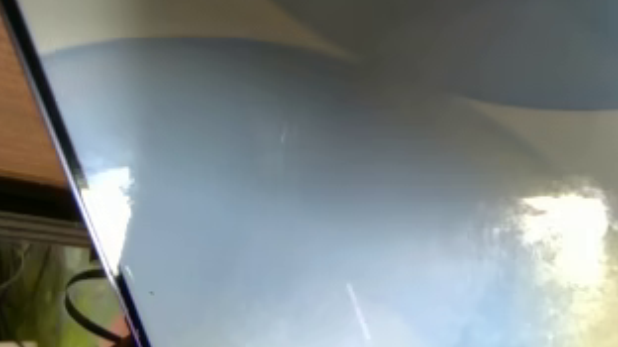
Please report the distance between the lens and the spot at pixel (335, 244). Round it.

7 cm

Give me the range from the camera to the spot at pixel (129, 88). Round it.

7 cm

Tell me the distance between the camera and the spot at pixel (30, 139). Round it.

34 cm

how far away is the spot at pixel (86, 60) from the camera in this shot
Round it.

7 cm

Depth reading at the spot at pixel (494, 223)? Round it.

7 cm

